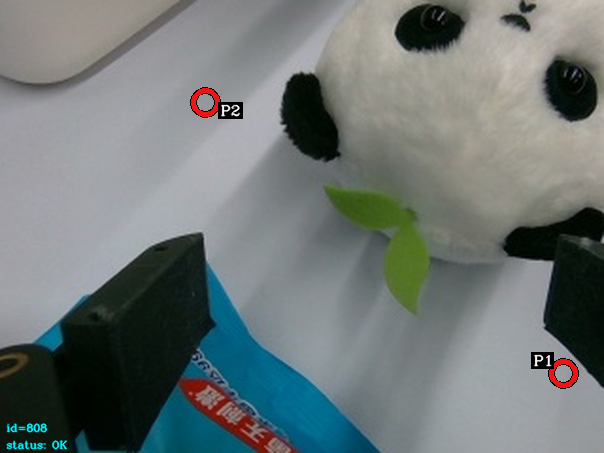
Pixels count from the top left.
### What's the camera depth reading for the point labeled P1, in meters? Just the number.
0.175

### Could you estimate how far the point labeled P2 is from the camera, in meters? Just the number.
0.250

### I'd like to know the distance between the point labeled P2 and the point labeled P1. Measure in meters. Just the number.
0.237

